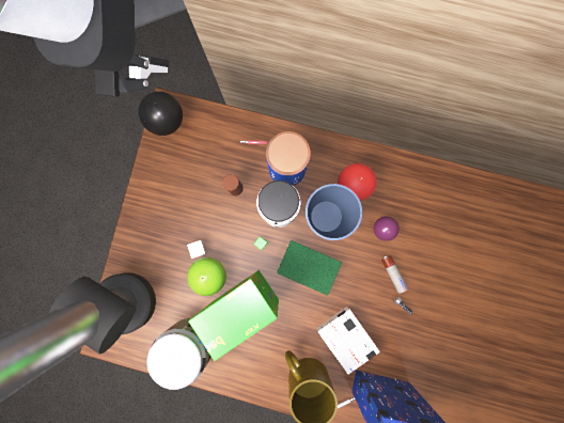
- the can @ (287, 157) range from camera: 55.1 cm
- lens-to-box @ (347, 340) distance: 61.8 cm
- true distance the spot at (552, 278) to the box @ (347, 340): 37.5 cm
